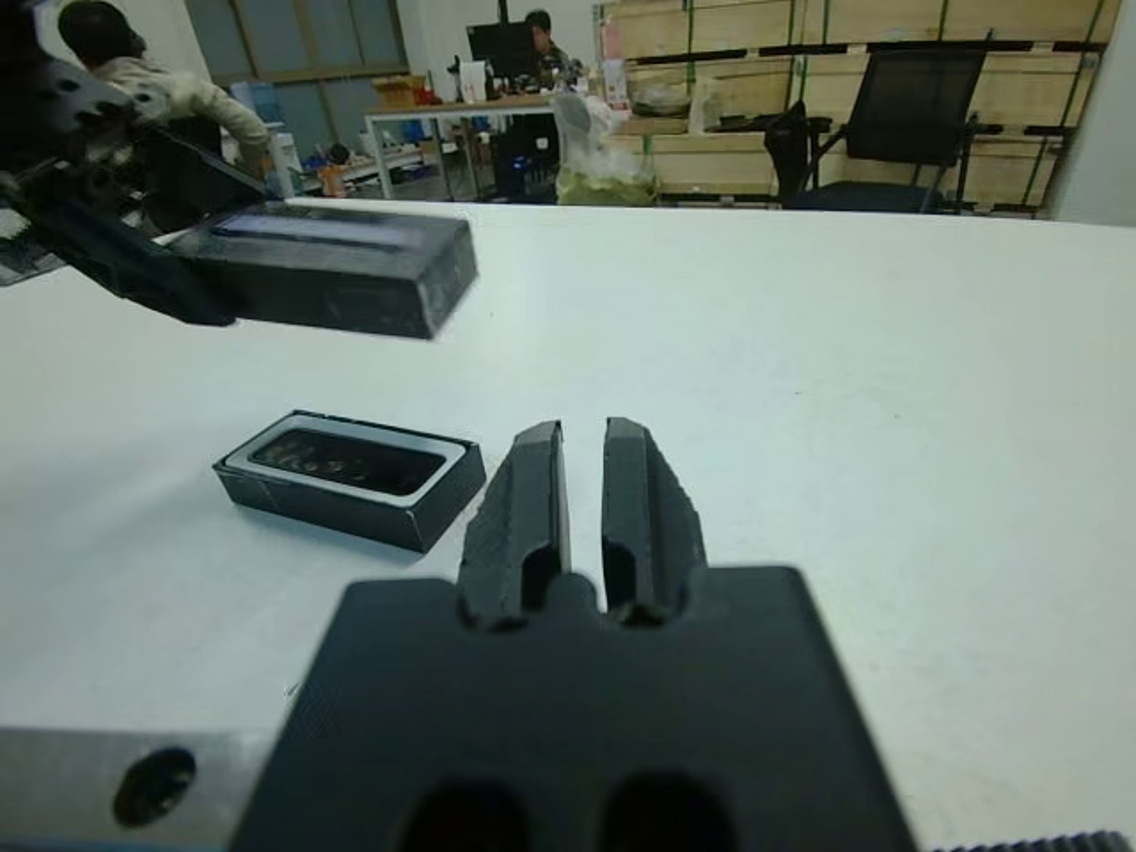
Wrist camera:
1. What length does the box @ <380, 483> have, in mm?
105
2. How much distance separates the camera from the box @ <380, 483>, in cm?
20.6
